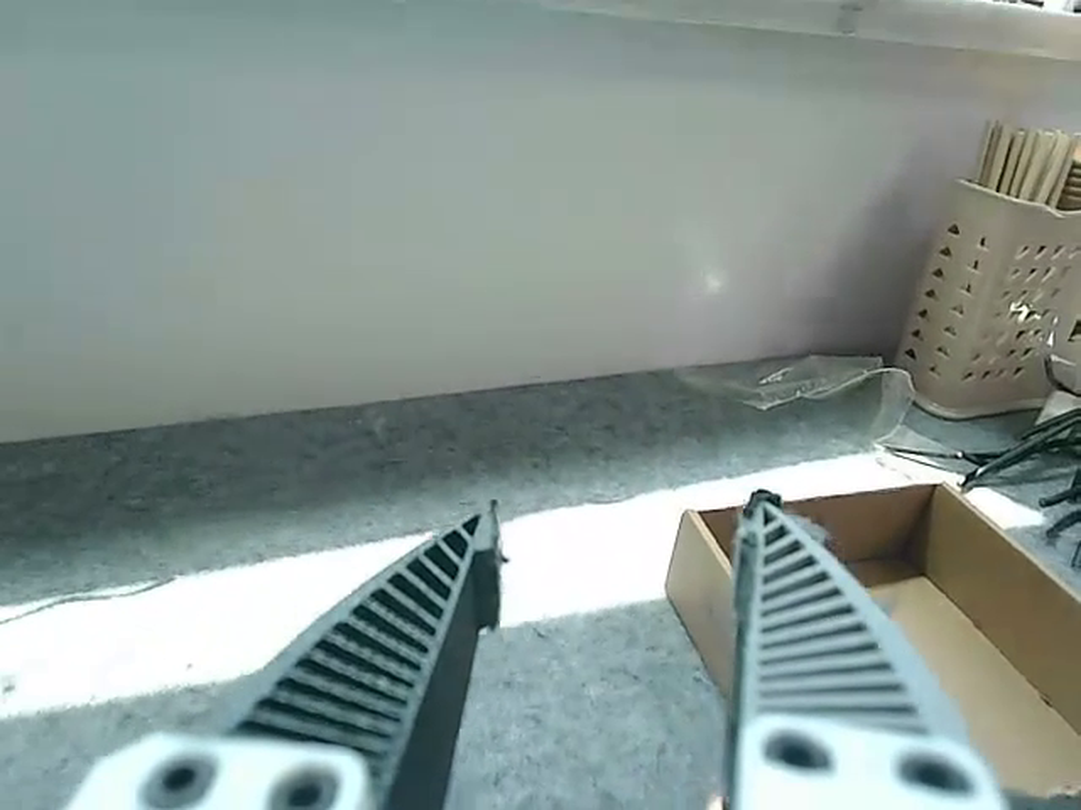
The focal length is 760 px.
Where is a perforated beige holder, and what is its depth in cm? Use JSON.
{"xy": [997, 272], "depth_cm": 51.2}
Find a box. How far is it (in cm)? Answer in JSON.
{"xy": [972, 566], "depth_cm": 37.4}
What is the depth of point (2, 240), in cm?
37.8
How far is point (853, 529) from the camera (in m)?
0.393
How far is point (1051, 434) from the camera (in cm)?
51.5
